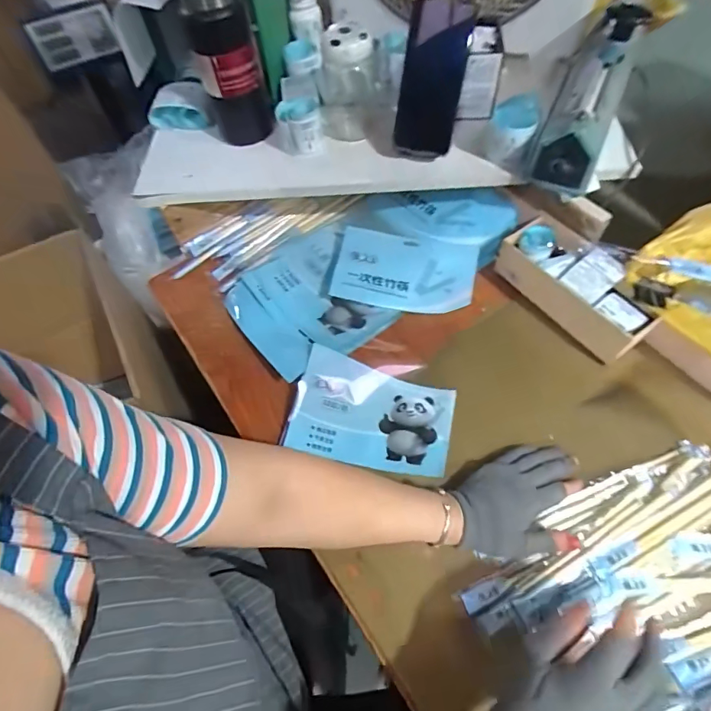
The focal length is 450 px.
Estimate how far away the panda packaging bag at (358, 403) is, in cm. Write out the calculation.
Edges: (294, 396), (450, 440)
Actual size ~ 20.3 cm
Size in the image = sqrt((450 - 294)**2 + (440 - 396)**2) = 162 px
Depth = focal length * actual size / size in the image = 450 * 20.3 / 162 = 56.4 cm
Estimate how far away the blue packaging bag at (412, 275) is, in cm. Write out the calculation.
Edges: (335, 264), (474, 286)
Actual size ~ 20.2 cm
Size in the image = sqrt((474 - 335)**2 + (286 - 264)**2) = 141 px
Depth = focal length * actual size / size in the image = 450 * 20.2 / 141 = 64.5 cm
